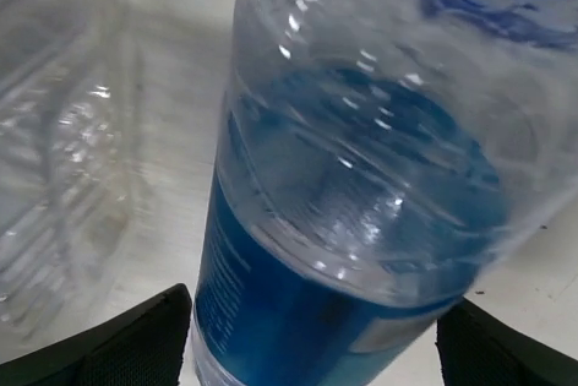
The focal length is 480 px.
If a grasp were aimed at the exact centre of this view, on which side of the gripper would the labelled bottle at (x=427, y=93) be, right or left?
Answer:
Right.
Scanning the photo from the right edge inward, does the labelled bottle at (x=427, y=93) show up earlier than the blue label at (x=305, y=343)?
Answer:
Yes.
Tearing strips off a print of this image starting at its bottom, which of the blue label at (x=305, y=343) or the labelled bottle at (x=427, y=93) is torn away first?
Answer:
The blue label.
